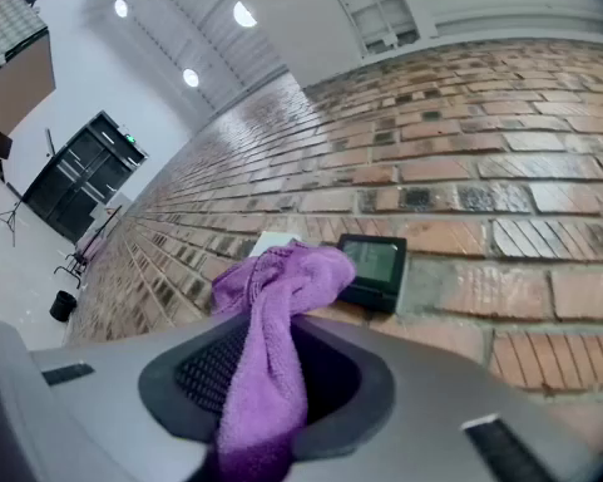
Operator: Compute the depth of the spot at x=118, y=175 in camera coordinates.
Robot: 2.8 meters
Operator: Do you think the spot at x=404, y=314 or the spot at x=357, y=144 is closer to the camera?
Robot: the spot at x=404, y=314
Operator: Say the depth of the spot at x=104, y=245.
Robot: 1.9 meters
